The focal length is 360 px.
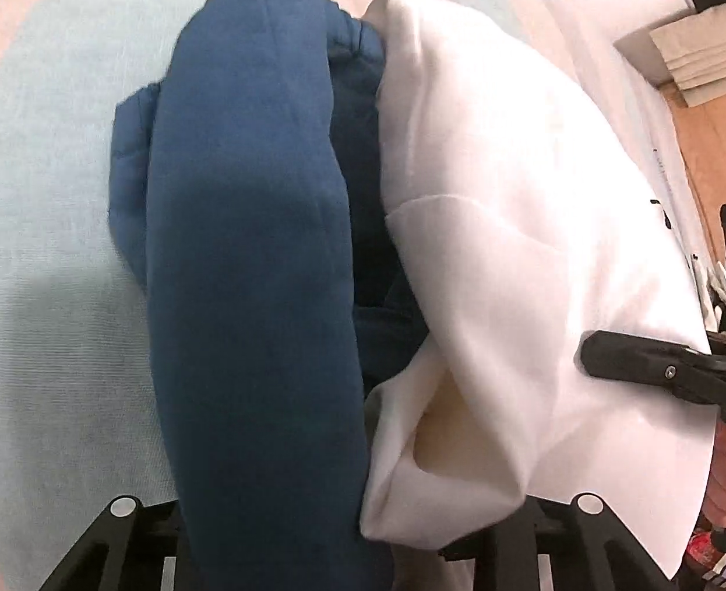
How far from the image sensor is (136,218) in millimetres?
117

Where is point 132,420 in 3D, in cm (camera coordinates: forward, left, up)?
(10.9, 8.8, -4.5)

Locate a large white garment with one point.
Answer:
(522,273)

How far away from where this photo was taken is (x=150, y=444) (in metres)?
0.110

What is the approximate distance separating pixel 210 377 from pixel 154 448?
0.087m

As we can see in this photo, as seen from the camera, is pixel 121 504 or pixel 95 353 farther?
pixel 95 353

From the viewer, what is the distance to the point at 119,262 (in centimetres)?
11.9

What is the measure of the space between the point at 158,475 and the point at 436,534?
0.107 meters

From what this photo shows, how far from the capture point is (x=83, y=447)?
0.095m

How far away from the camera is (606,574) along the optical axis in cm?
4.0

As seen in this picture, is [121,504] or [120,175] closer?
[121,504]

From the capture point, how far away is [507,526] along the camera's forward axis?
5.9 cm

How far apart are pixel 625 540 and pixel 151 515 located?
108mm

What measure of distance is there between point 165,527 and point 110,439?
6.5 cm

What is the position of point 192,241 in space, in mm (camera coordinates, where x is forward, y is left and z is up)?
(60, 31, 11)

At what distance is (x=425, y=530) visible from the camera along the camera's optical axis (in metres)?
0.062

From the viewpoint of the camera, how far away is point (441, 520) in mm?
62
